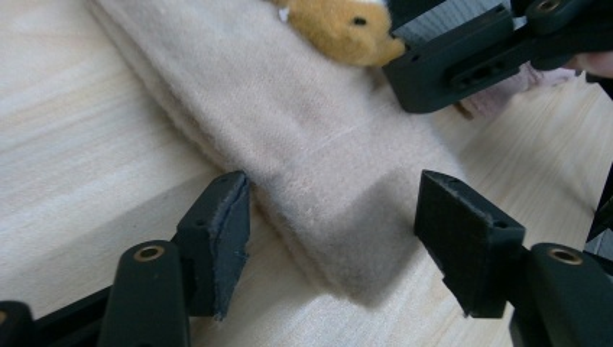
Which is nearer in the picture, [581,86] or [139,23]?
[139,23]

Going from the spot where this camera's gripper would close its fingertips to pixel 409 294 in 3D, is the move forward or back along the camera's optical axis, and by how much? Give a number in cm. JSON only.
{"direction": "forward", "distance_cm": 2.5}

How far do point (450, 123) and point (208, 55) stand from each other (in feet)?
0.494

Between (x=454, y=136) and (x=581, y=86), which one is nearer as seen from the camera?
(x=454, y=136)

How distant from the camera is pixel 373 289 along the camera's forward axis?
4.51 inches

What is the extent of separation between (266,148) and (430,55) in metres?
0.062

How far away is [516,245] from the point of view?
0.224 ft

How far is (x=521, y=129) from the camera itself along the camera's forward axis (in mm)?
231

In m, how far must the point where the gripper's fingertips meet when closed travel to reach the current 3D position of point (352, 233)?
0.016

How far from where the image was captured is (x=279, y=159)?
96 mm

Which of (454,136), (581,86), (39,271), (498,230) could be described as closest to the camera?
(498,230)

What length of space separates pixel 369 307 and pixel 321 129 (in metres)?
0.070

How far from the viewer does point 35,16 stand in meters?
0.114

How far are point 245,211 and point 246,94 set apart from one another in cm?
4.8

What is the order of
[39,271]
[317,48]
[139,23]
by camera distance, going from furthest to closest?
[317,48], [139,23], [39,271]

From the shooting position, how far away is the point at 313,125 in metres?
0.123

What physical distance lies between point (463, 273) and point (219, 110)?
0.261ft

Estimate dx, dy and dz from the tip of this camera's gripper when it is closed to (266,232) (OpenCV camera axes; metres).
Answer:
(-0.025, 0.015, 0.008)

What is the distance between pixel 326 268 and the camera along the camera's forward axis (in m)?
0.112

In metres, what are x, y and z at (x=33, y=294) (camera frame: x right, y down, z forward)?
(-0.076, 0.034, 0.087)

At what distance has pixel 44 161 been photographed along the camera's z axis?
0.099m

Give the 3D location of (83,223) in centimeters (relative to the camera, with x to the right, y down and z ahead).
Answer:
(-7.0, 1.6, 9.8)

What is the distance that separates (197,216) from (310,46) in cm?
9.4

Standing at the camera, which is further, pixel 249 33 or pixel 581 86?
pixel 581 86

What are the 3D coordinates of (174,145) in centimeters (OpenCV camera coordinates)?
(-5.0, -1.1, 11.9)

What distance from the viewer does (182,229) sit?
0.209ft

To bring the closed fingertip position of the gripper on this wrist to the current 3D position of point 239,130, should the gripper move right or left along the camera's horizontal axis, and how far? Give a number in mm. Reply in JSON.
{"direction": "left", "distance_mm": 29}
